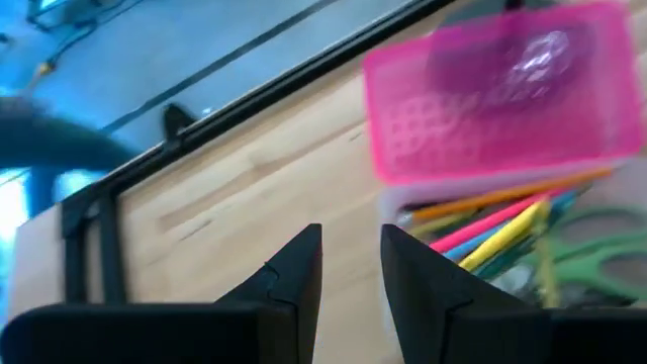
Question: What is the separation between the fingertips and the pink marker at (x=483, y=226)? No need to be exact.
Answer: 21 cm

